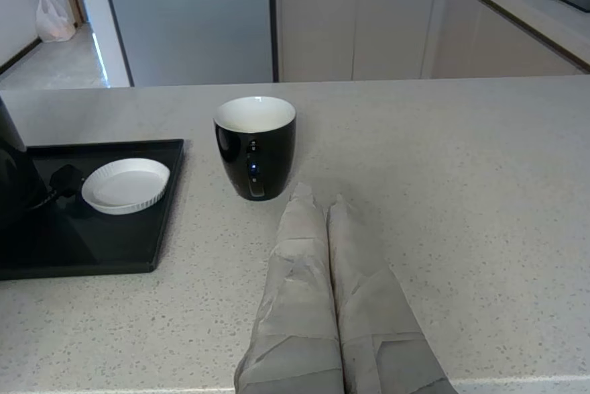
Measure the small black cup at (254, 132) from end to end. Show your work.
Physical span ≈ 12.1 cm
Opposite edges: (254, 96), (254, 200)
Span in pixels = 200 − 96 = 104 px
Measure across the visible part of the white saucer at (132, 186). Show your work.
Physical span ≈ 9.6 cm
Opposite edges: (82, 186), (165, 186)
Span in pixels = 165 − 82 = 83 px
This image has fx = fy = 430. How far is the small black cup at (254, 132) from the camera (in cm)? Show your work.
Depth = focal length × physical span / span in pixels = 430 × 12.1 / 104 = 50.0 cm
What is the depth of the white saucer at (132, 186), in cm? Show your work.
Depth = focal length × physical span / span in pixels = 430 × 9.6 / 83 = 49.7 cm
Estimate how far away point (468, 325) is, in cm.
36.5
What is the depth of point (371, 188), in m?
0.516
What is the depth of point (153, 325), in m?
0.369
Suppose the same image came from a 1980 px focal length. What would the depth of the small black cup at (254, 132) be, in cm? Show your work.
Depth = focal length × physical span / span in pixels = 1980 × 12.1 / 104 = 230.4 cm
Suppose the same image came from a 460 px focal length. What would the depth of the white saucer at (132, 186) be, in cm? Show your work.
Depth = focal length × physical span / span in pixels = 460 × 9.6 / 83 = 53.2 cm
